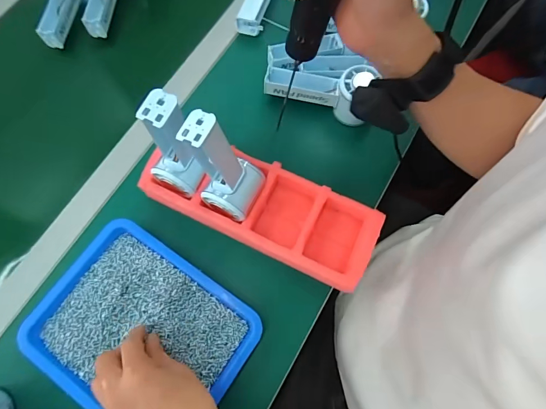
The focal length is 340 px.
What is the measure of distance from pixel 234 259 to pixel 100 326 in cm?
16.8

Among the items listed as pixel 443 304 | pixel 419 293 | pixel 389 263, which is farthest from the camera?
pixel 389 263

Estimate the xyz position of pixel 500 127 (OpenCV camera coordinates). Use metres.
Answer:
(0.239, -0.082, 0.375)

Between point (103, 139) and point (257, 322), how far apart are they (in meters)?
0.48

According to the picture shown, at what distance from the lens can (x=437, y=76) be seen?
30.8 centimetres

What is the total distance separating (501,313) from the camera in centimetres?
20.0

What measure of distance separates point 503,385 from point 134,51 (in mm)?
698

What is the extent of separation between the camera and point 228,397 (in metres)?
0.35

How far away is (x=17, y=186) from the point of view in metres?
0.56

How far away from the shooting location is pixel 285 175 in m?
0.40

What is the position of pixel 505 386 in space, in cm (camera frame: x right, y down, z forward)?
(11.8, 9.3, 18.1)

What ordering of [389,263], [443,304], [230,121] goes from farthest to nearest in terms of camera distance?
[230,121] > [389,263] > [443,304]

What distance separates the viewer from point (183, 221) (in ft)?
1.41

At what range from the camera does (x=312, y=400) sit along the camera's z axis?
51.6 centimetres

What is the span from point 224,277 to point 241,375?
0.364ft

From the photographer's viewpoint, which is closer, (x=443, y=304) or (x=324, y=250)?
(x=443, y=304)

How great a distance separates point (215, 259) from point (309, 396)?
0.885 ft

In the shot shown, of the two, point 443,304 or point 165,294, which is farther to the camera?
point 165,294

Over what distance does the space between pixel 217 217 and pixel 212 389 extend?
182 mm

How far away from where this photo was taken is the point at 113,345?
0.36m

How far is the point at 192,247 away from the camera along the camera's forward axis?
16.71 inches

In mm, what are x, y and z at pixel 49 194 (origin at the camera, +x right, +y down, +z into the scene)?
(-410, -18, 597)

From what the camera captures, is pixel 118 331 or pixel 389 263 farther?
pixel 389 263
